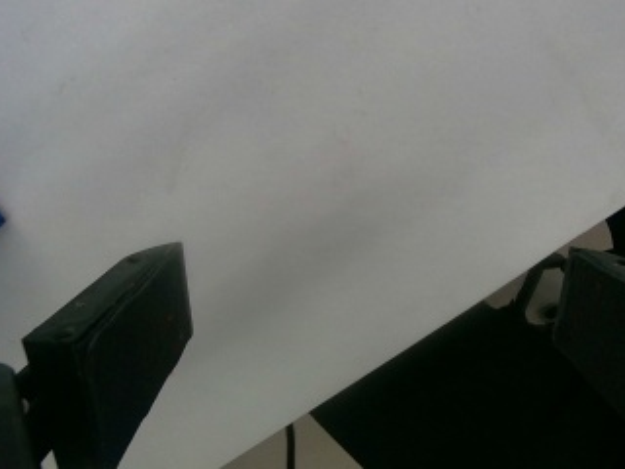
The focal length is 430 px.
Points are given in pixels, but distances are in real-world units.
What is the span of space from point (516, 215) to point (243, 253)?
123 mm

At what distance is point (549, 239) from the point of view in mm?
192

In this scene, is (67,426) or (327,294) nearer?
(67,426)

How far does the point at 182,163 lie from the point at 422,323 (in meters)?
0.128

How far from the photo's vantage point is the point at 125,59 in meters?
0.161

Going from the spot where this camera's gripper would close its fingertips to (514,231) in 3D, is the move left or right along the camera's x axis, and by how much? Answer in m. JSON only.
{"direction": "right", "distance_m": 0.078}

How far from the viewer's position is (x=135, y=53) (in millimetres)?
161

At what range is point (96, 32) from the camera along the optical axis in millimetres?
158

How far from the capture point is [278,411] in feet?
0.662

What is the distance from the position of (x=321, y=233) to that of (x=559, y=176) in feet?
0.361

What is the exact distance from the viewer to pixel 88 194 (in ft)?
0.563

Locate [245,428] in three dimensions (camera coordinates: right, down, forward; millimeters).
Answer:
(-32, 93, 202)

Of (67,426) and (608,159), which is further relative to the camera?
(608,159)

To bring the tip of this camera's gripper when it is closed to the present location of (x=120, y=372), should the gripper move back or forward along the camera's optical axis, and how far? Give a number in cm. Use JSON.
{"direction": "back", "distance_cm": 4.4}

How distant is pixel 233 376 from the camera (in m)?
0.196

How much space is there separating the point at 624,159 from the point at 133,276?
0.208m

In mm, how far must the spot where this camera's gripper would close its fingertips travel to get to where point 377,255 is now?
76

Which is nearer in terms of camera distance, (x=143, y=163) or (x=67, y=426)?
(x=67, y=426)

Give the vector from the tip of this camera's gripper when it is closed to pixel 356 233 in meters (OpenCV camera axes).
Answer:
(0.005, -0.008, 0.071)

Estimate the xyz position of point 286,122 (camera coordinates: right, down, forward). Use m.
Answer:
(-0.010, -0.045, 0.171)

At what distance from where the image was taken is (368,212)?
18.2cm

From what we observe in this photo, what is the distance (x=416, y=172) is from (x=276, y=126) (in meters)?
0.062

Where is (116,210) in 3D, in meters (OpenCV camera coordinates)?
(-0.079, -0.010, 0.174)

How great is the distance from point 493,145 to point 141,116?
0.145m

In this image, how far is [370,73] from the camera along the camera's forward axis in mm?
169
